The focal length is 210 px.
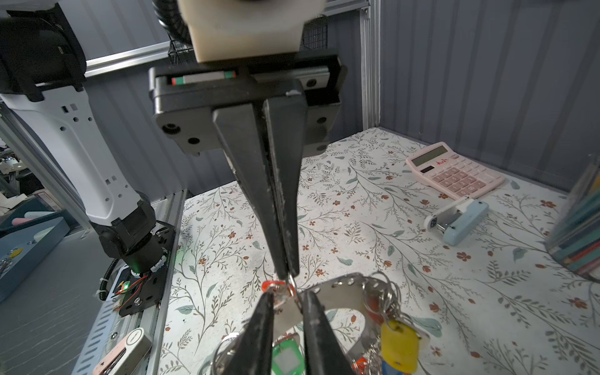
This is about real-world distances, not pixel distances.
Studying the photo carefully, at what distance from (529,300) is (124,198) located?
1.973ft

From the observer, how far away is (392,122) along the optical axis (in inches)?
30.07

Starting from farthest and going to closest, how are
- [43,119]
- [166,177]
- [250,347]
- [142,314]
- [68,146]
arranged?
[166,177] > [142,314] > [68,146] > [43,119] > [250,347]

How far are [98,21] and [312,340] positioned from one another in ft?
2.429

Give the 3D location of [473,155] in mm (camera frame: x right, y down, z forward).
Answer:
(469, -64, 534)

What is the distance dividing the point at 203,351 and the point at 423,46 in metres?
0.786

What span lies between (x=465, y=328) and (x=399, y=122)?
626 mm

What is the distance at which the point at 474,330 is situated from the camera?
247mm

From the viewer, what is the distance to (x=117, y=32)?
0.510m

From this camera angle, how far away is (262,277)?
370 mm

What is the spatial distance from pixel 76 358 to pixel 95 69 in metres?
0.571

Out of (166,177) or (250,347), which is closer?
(250,347)

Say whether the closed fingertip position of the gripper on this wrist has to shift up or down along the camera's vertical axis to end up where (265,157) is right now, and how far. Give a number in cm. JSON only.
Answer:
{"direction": "up", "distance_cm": 6.1}

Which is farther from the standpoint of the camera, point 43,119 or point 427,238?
point 427,238

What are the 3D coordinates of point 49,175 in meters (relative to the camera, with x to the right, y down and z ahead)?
(-0.647, -0.018, 0.567)

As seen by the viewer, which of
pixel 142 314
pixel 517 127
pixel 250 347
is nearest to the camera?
pixel 250 347

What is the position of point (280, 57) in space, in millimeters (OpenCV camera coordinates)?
(-4, -60, 107)

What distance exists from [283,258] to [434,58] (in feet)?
2.220

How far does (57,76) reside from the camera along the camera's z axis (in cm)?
26.3

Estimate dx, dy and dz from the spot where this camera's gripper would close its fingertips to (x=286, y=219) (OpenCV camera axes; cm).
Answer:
(0.0, -3.5, 0.3)

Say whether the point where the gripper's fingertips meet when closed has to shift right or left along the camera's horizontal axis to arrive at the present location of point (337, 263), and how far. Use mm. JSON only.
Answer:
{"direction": "right", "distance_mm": 84}

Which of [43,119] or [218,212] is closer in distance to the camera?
[43,119]

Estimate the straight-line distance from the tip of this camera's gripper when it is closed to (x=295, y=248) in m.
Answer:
0.022

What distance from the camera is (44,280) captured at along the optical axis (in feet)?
1.619

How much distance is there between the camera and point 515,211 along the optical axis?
36.3cm

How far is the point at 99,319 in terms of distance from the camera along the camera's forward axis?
1.220 ft

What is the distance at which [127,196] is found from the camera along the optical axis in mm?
372
